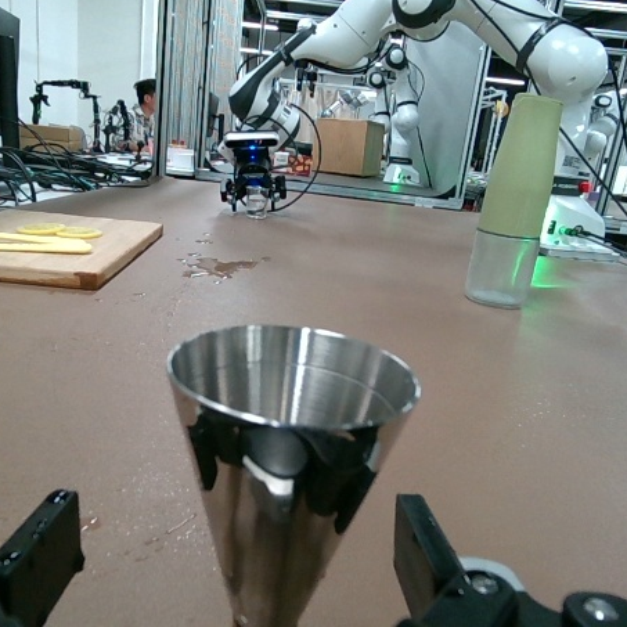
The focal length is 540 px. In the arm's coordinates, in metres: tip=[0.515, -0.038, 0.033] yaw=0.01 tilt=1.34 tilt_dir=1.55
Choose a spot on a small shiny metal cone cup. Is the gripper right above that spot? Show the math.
Small shiny metal cone cup: pixel (291, 411)
Spot straight below the gripper: (230, 625)
Gap right in the image ≈ 0.010 m
Gap up in the image ≈ -0.031 m (as if seen from straight overhead; perspective puts the point's pixel above the landing spot)
Image right, in the arm's axes = (cos(yaw), sin(yaw)) = (cos(0.01), sin(0.01)) = (1.000, 0.010)
Image up, in the arm's axes = (-sin(yaw), cos(yaw)) = (-0.010, 1.000)
Move = gap right × image right + gap up × image up = 0.010 × (1.000, 0.010) + (-0.031) × (-0.010, 1.000) = (0.010, -0.031) m
New position = tip + move = (0.515, -0.038) + (0.010, -0.031) = (0.525, -0.069) m
Length of the move = √(0.010² + (-0.031)²) = 0.033 m
Lined up (within 0.02 m)? 0.033 ≥ 0.02, so no
